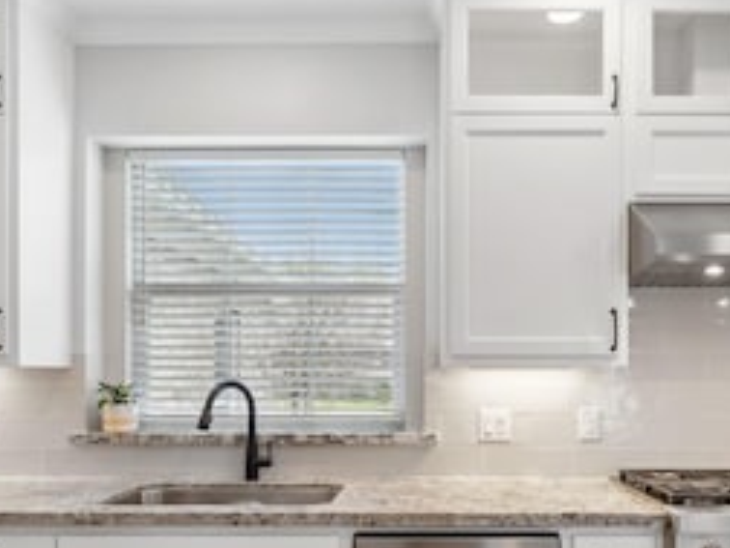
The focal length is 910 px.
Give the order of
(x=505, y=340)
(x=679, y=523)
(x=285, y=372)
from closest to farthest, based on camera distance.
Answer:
(x=679, y=523), (x=505, y=340), (x=285, y=372)

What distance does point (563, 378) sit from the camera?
3.25 meters

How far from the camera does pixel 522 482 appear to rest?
10.1 feet

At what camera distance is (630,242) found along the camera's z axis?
2.94 m

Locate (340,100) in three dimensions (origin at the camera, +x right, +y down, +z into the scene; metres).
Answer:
(-0.08, -0.62, 3.48)

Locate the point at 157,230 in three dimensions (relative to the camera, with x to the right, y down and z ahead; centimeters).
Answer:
(-79, -15, 362)

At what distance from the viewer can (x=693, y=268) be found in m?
2.92

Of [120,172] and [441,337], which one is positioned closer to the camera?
[441,337]

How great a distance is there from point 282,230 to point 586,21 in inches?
52.2

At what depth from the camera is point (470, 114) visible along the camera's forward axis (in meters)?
3.03

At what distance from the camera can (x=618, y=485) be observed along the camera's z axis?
3.03 meters

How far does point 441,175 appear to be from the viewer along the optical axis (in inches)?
121

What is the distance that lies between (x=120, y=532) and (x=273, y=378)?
1054 millimetres

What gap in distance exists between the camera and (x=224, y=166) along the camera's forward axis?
3615 mm

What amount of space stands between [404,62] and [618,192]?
3.24ft

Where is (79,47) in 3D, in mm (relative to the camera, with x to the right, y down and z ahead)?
(-1038, -810, 3574)

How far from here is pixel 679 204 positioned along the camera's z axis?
9.71 ft

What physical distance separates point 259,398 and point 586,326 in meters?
1.28

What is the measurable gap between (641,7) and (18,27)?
2.01m

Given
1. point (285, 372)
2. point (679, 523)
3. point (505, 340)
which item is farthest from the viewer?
point (285, 372)

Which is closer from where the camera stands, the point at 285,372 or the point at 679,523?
the point at 679,523

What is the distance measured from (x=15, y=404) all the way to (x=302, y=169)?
1.37 metres
